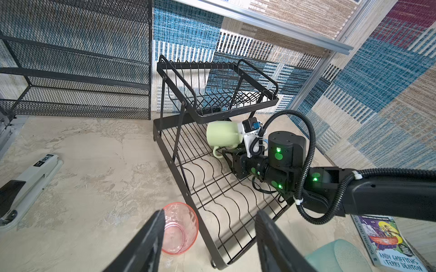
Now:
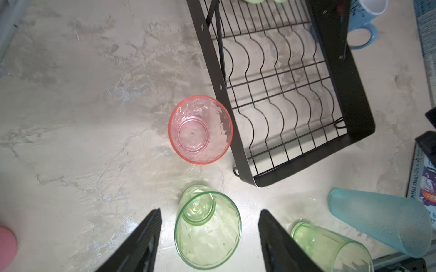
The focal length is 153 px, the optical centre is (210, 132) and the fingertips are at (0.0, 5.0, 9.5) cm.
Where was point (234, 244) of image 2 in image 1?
out of view
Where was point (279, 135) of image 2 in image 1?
[239, 220]
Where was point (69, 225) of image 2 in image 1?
out of view
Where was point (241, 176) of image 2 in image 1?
[218, 265]
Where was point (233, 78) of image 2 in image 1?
[196, 186]
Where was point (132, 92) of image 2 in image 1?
[122, 216]
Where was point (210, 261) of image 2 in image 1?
out of view
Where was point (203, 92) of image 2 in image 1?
[176, 201]
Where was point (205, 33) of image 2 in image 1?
[172, 164]
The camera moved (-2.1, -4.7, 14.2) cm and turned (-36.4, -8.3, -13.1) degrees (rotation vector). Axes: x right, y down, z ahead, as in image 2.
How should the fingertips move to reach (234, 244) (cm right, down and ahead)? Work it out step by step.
In image 1: out of view, so can't triangulate
Estimated depth ≈ 19.4 cm
Right of the camera ≈ 3.1 cm
Down from the camera ≈ 13.4 cm
From the fingertips = (right, down, depth) − fingertips = (3.1, 13.4, 19.4) − (0.0, 5.0, 9.5) = (3.1, 8.4, 9.9) cm
Would the fingertips close on that exact spot? no
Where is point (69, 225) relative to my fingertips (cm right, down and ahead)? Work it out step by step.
In image 1: out of view, so can't triangulate
Estimated depth ≈ 22.4 cm
Right of the camera ≈ -20.7 cm
Down from the camera ≈ 12.9 cm
From the fingertips = (right, down, depth) − fingertips = (-20.7, 12.9, 22.4) − (0.0, 5.0, 9.5) = (-20.7, 7.9, 12.9) cm
Would the fingertips close on that exact spot? no
